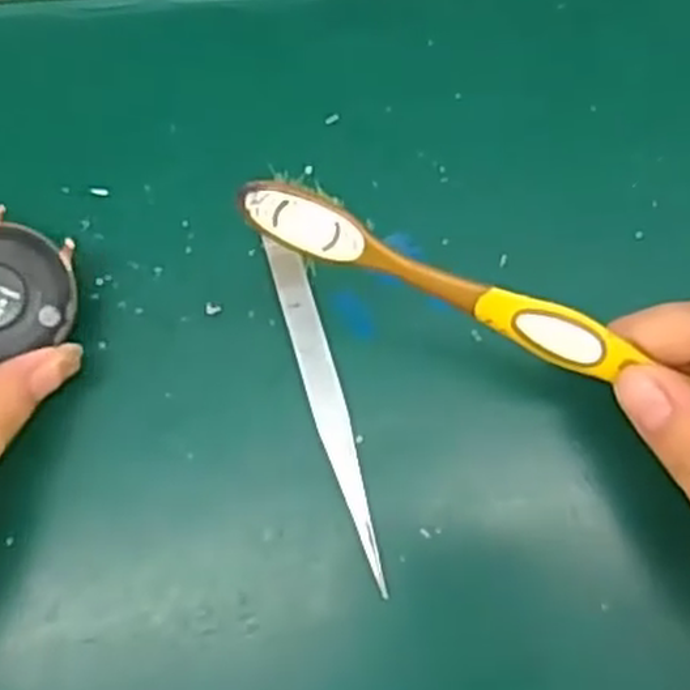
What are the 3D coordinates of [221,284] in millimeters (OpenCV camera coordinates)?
(-38, -20, 304)

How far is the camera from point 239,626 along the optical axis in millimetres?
282

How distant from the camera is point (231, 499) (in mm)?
289

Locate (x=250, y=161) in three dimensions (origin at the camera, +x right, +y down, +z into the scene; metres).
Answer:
(-0.031, -0.061, 0.313)

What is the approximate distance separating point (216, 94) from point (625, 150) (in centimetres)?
13.8

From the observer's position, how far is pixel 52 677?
284 millimetres

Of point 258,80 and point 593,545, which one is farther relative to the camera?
point 258,80

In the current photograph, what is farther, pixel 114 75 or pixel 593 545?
pixel 114 75

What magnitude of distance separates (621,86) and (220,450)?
0.578 ft

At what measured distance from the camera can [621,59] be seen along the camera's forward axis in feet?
1.028

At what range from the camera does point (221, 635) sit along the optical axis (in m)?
0.281

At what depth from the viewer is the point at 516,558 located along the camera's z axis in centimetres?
28.3

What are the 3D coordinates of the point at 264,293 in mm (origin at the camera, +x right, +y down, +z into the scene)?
(-25, -17, 301)

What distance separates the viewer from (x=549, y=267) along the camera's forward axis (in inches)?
11.81

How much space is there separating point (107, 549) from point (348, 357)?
0.287 feet

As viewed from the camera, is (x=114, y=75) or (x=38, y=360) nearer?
(x=38, y=360)

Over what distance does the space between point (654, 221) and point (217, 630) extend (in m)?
0.180

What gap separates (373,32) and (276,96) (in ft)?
0.133

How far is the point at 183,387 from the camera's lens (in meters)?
0.296

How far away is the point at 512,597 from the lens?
28.1 cm

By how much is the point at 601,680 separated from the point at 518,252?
0.412 ft
